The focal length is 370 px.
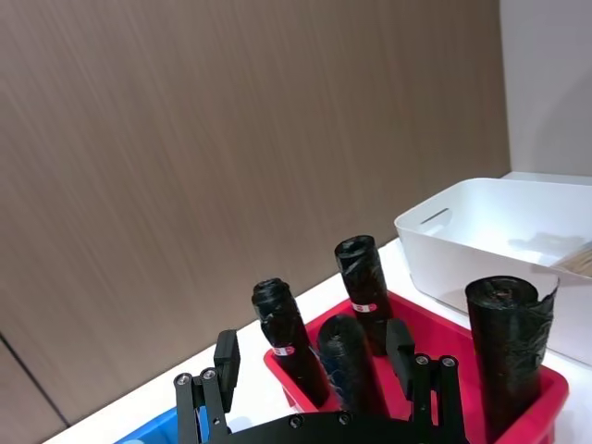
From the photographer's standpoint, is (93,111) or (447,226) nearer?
(93,111)

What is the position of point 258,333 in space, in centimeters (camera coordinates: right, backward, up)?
(-6.2, -58.2, -18.5)

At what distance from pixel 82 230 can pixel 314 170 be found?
0.356m

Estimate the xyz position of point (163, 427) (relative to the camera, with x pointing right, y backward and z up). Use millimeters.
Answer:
(-135, -363, -212)

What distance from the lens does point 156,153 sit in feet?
1.623

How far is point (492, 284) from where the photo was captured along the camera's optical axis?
27.1 centimetres

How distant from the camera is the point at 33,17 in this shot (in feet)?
1.337

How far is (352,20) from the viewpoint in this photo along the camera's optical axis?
23.67 inches

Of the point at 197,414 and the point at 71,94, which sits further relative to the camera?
the point at 71,94

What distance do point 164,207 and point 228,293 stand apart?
0.172 meters

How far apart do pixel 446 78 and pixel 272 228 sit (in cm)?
46.5

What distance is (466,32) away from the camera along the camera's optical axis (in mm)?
726

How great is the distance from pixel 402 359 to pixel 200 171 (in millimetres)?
431

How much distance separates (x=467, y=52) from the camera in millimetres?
737

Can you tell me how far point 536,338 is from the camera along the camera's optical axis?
0.252 m

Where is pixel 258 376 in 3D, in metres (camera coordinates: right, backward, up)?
(-0.053, -0.493, -0.216)

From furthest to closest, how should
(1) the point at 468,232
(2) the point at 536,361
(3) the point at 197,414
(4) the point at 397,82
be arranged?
(4) the point at 397,82, (1) the point at 468,232, (2) the point at 536,361, (3) the point at 197,414

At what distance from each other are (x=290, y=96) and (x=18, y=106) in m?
0.353

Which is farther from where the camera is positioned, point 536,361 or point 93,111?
point 93,111

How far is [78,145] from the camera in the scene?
44.9 cm

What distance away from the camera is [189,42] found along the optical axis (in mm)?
488

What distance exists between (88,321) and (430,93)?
2.299 feet

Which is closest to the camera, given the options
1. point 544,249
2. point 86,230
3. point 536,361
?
point 536,361
